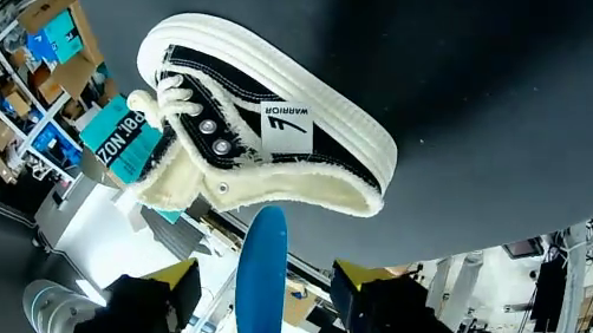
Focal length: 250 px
Compute the depth of the white tag at 286,119 in camera coordinates. (in millimetres)
Answer:
151mm
Camera distance of the shoe at 217,77? (in millimetres)
Answer:
162mm
Let's figure out how wide the white tag at 286,119 is. (in millimetres)
Answer:
32mm
How far is the white tag at 286,119 located from the shoe at 217,77? (in millimetres)
Answer:
57mm
